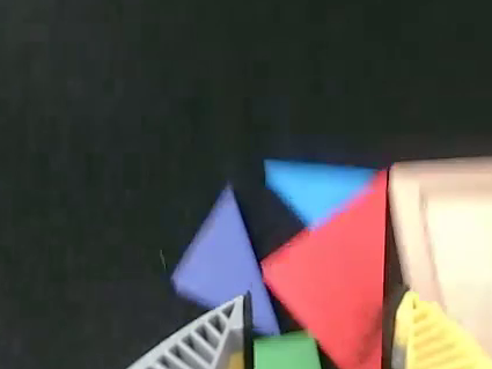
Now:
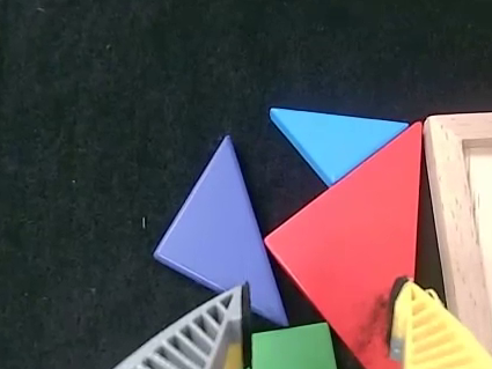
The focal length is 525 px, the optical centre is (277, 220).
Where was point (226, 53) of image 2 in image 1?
[227, 117]
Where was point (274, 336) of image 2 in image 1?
[270, 346]
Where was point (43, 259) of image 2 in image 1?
[78, 288]
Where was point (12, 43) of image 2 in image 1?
[51, 111]
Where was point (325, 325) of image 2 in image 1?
[312, 337]
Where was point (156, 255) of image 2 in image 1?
[172, 280]
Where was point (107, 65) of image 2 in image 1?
[130, 128]
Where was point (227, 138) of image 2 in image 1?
[228, 183]
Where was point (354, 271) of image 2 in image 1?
[335, 292]
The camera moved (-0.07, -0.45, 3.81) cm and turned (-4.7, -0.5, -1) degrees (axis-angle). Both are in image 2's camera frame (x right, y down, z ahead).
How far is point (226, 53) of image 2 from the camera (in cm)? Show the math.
Same point in image 1: (227, 117)
Lens distortion: small
With the camera's turn undone = (227, 117) rotated by (4.7, 0.5, 1) degrees = (233, 71)
Shift in y = 71 - 53 = 18 px
Pixels from centre = 71 - 220 = -149 px
Depth = (focal length × move down - pixels from centre × move ahead) / shift = (525 × (-0.45) - (-149) × 3.81) / 18 = (-236.25 - (-567.69)) / 18 = 331.44 / 18 = 18.4 cm
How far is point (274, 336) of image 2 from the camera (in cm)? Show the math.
Same point in image 1: (270, 346)
Lens distortion: small
With the camera's turn undone = (270, 346) rotated by (4.7, 0.5, 1) degrees = (273, 301)
Shift in y = 301 - 336 = -35 px
Pixels from centre = 301 - 220 = 81 px
Depth = (focal length × move down - pixels from centre × move ahead) / shift = (525 × (-0.45) - 81 × 3.81) / (-35) = (-236.25 - 308.61) / (-35) = -544.86 / (-35) = 15.6 cm
